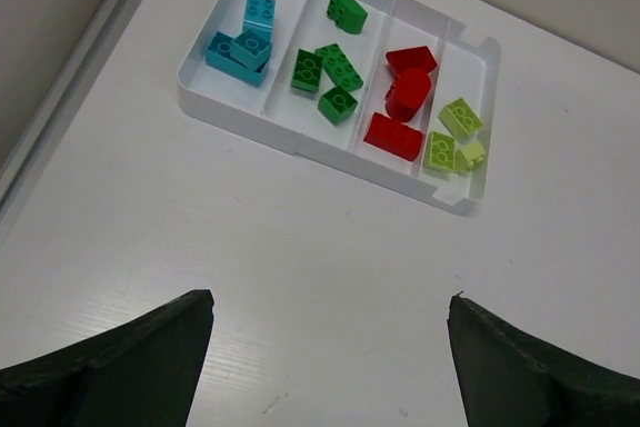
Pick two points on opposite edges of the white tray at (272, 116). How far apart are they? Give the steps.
Real size ≈ 35.4 cm
Edge pixels: (205, 22), (491, 125)
Size in pixels = √((491 - 205)² + (125 - 22)²) = 304 px
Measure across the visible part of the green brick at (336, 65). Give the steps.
Real size ≈ 6.5 cm
Edge pixels: (324, 47), (353, 90)
Size in pixels = √((353 - 324)² + (90 - 47)²) = 52 px
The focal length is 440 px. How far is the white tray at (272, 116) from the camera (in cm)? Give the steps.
Distance from the camera = focal length · real size / size in pixels = 440 · 35.4 / 304 = 51.2 cm
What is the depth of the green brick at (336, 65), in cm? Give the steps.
Distance from the camera = focal length · real size / size in pixels = 440 · 6.5 / 52 = 55.0 cm
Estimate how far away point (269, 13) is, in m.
0.48
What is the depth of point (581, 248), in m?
0.56
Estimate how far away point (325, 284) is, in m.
0.44
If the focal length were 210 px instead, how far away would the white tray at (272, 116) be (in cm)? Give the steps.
Distance from the camera = focal length · real size / size in pixels = 210 · 35.4 / 304 = 24.5 cm
